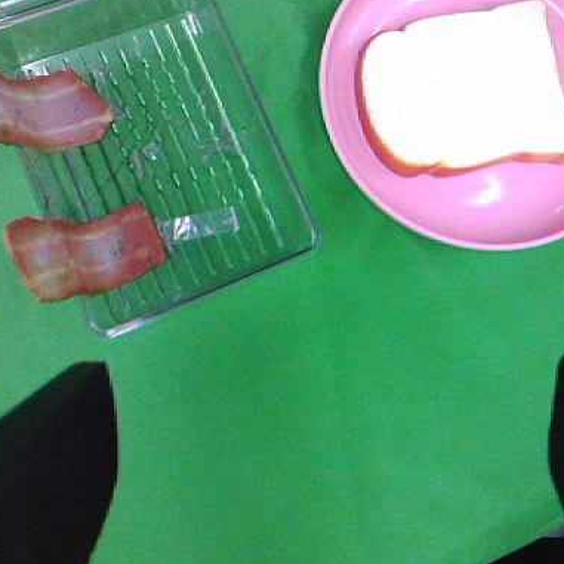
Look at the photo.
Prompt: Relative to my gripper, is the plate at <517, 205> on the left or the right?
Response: Right.

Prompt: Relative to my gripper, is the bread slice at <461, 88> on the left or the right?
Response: Right.

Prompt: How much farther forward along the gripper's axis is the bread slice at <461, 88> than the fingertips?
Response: 35.2 cm.

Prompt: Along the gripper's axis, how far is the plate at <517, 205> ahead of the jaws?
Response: 33.8 cm.

